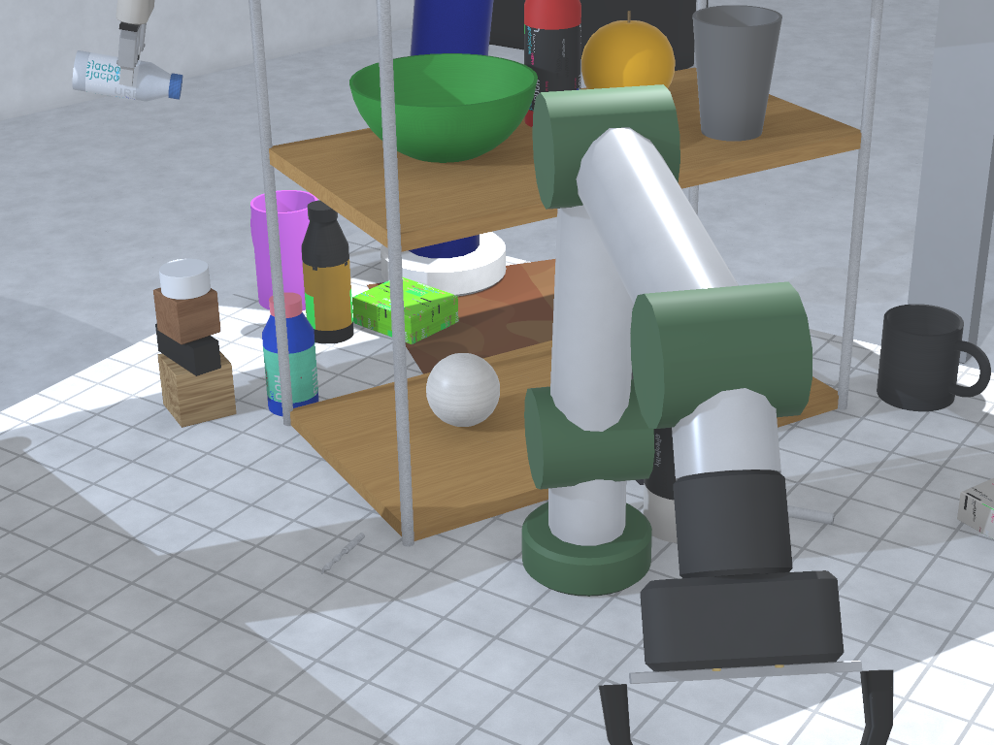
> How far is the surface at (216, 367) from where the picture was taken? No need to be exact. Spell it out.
one hundred fifty-one centimetres
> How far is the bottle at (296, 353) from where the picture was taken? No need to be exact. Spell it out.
one hundred fifty-one centimetres
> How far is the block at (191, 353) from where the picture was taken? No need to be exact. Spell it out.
one hundred forty-nine centimetres
